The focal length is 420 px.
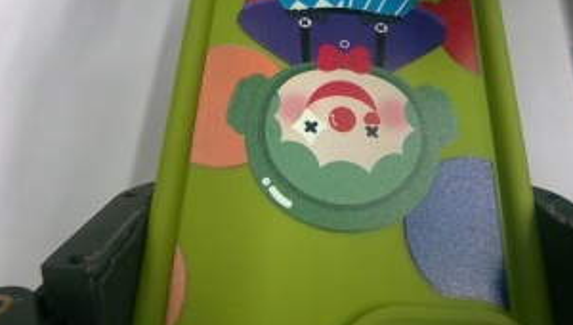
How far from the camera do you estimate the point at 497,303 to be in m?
0.070

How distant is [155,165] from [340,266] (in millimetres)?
108

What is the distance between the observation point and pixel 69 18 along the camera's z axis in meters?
0.183

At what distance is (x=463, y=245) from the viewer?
0.242 ft

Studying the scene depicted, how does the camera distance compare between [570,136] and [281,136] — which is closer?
[281,136]

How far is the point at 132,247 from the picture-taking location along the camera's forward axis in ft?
0.227

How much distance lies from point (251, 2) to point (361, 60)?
28mm

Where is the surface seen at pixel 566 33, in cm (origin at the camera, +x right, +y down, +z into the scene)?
(13.7, -6.3, 20.1)

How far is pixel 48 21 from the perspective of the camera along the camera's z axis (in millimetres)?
181

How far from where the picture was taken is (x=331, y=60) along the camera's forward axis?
8.7 centimetres

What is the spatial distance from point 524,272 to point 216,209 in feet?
0.182

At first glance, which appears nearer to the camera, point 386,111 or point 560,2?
point 386,111

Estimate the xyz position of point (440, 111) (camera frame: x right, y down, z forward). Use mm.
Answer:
(31, -10, 82)

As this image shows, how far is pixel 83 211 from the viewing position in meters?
0.152

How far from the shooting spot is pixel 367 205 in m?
0.075

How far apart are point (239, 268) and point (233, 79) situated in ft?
0.125

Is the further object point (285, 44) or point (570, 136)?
point (570, 136)
